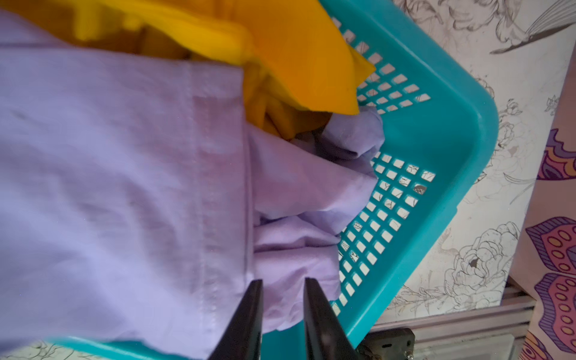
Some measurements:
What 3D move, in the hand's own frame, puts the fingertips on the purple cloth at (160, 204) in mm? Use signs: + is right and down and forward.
(-58, -35, +16)

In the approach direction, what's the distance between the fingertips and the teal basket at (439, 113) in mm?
79

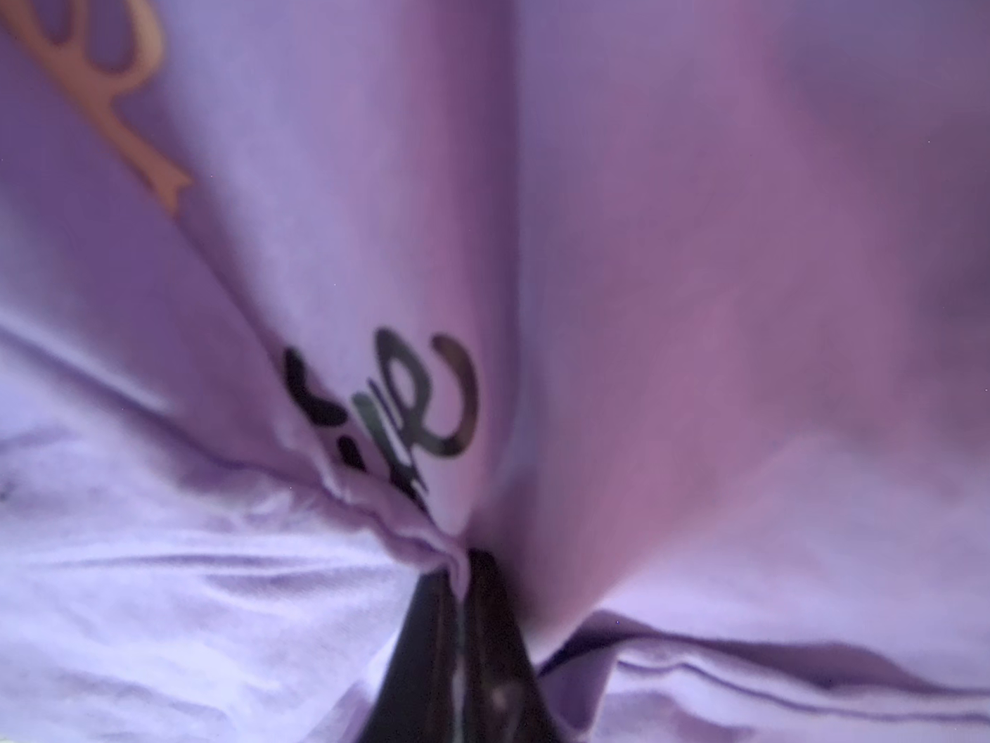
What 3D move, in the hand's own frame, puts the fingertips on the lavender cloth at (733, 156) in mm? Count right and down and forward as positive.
(+36, -77, +3)

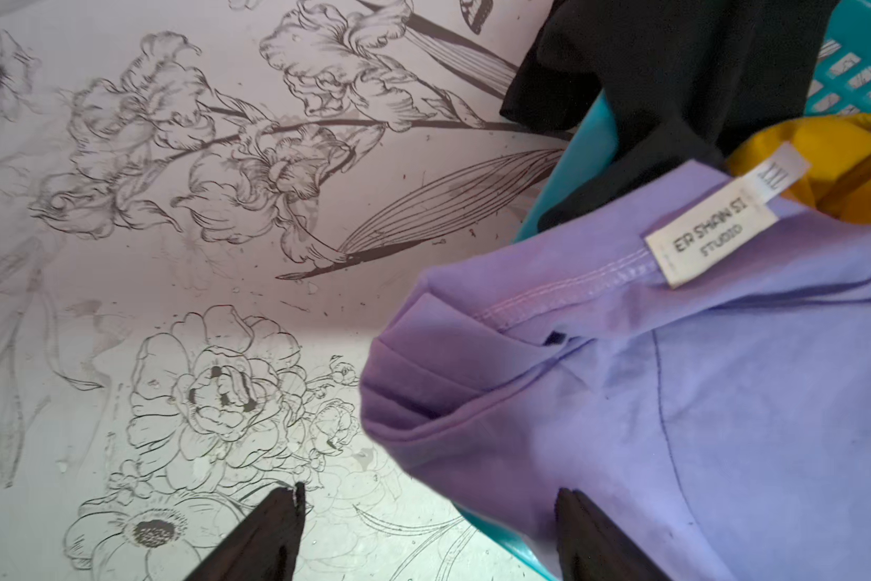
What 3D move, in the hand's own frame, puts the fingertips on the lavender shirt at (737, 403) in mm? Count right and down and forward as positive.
(+94, -15, +22)

